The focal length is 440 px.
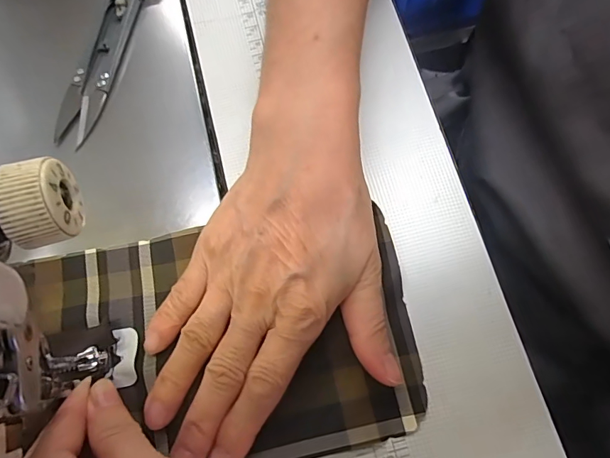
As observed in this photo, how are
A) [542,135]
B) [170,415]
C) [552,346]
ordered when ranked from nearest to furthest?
1. [170,415]
2. [542,135]
3. [552,346]

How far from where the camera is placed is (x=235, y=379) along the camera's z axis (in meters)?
0.19

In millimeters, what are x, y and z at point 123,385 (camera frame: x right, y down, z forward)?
(-85, 73, 201)

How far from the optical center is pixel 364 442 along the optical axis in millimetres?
196

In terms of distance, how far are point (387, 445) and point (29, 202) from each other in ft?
0.58

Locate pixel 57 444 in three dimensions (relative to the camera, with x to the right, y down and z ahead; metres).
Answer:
(-0.093, 0.081, 0.161)

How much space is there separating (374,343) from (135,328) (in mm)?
113

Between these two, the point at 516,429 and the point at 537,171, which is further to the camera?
the point at 537,171

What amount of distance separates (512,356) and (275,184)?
0.13m

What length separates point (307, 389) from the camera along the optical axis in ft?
0.67

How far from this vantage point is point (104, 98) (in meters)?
0.24

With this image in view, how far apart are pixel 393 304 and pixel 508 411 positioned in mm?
67

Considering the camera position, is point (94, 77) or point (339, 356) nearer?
point (339, 356)

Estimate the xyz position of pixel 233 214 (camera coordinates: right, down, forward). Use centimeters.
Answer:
(-3.3, -0.7, 20.2)

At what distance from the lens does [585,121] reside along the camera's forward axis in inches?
7.65

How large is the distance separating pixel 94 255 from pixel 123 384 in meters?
0.07

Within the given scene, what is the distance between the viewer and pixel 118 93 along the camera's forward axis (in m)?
0.25

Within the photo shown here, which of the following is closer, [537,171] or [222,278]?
[222,278]

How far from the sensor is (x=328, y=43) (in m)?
0.20

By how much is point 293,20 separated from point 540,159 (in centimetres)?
15.5

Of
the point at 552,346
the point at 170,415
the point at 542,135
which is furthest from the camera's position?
the point at 552,346

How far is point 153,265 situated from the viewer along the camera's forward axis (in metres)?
0.22

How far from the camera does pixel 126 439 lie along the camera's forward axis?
16.9 cm
